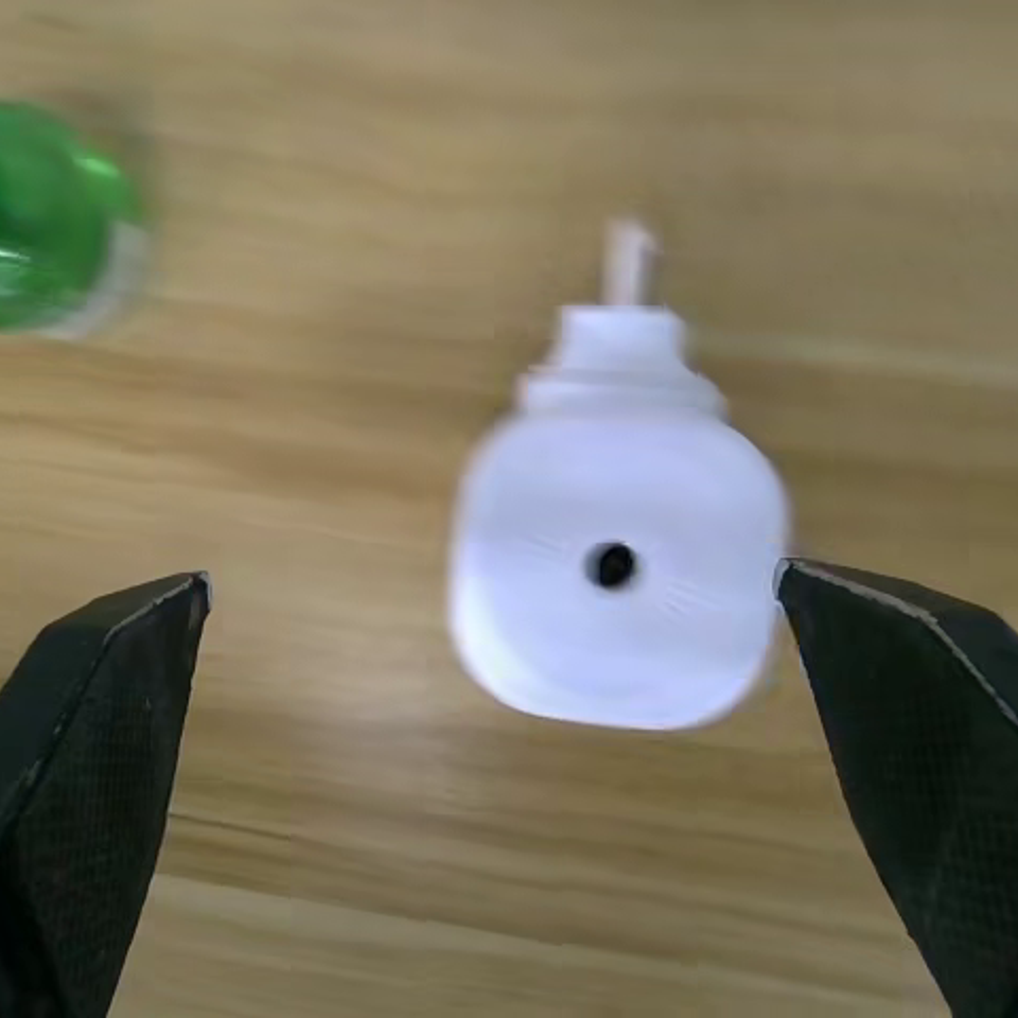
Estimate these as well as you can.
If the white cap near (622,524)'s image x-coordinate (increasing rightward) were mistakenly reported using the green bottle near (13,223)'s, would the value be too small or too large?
too small
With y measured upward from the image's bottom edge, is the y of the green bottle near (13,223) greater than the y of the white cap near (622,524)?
yes
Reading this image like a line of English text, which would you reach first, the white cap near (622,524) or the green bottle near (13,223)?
the green bottle
